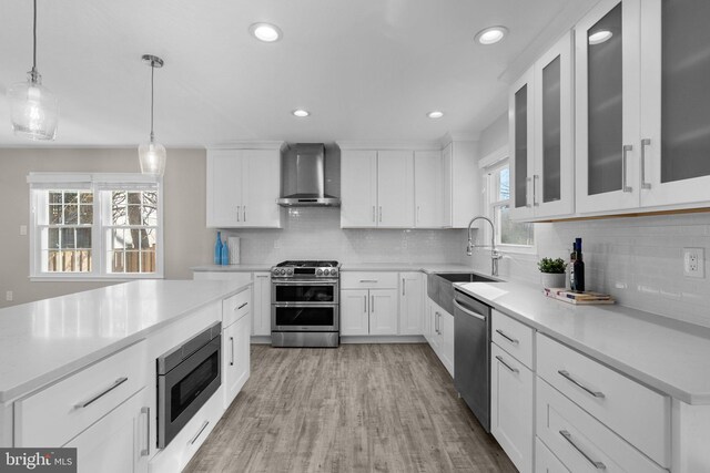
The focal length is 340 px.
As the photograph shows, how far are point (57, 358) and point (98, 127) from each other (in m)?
3.67

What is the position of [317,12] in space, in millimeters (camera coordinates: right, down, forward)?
(-191, -1152, 1766)

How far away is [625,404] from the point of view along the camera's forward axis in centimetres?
101

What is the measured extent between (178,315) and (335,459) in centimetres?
121

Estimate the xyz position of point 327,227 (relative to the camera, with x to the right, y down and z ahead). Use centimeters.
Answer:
(-37, -12, 461)

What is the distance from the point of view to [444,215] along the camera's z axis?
418cm

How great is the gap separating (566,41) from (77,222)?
5690mm

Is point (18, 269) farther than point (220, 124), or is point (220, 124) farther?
point (18, 269)

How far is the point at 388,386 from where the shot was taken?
9.54 feet

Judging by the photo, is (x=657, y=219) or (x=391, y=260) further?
(x=391, y=260)

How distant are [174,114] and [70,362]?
292 centimetres

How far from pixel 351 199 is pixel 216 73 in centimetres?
216

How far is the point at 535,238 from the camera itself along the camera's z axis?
271 cm

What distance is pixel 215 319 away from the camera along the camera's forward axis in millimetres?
2090

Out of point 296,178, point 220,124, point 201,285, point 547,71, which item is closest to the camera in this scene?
point 547,71

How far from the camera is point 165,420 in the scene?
151 centimetres

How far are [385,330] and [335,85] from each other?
2711mm

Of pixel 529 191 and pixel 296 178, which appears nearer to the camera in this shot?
pixel 529 191

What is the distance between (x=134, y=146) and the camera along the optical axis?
4.53 meters

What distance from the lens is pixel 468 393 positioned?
2350mm

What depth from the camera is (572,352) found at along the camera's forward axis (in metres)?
1.25

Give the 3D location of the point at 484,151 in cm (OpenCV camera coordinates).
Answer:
(140, -93, 372)

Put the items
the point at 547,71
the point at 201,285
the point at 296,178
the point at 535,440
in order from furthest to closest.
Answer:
the point at 296,178, the point at 201,285, the point at 547,71, the point at 535,440
